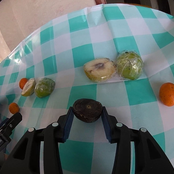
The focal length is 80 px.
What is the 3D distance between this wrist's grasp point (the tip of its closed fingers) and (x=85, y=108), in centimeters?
2.5

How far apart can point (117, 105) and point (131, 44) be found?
0.487 feet

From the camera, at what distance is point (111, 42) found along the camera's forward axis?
0.580 ft

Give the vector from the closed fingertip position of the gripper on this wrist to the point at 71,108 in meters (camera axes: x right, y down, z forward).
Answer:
(-0.024, -0.009, -0.018)

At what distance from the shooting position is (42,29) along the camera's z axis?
0.697ft

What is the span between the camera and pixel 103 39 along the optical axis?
0.182 metres

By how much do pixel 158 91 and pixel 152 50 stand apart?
101mm

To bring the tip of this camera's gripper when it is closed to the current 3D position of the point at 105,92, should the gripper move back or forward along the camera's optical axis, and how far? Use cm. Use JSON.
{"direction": "forward", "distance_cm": 2.2}

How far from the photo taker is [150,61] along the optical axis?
0.135 metres

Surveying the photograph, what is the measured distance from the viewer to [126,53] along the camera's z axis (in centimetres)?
13.9

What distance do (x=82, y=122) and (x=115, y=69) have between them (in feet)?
0.359

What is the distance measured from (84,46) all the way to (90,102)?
0.157 metres

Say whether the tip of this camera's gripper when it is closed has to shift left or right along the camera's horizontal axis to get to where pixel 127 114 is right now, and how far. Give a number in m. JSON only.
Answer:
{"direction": "right", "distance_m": 0.061}

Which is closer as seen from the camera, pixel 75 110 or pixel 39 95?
pixel 75 110

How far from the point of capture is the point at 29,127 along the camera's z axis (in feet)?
0.466

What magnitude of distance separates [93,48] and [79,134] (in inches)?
7.56

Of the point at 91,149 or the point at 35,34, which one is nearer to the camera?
the point at 91,149

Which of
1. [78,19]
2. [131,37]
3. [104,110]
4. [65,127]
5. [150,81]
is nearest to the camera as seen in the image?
[65,127]

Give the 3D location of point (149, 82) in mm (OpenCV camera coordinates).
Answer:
(127, -9, 133)

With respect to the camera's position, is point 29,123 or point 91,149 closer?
point 91,149

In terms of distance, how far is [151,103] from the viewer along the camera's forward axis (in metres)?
0.108

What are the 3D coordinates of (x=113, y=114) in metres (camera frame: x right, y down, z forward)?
(0.042, 0.043, 0.121)

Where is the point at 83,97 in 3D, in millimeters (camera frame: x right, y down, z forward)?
(-7, 21, 158)

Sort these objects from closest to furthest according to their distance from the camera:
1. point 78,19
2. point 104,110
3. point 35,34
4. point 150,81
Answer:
point 104,110 → point 150,81 → point 78,19 → point 35,34

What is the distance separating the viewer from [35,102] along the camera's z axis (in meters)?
0.189

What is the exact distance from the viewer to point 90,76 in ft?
0.492
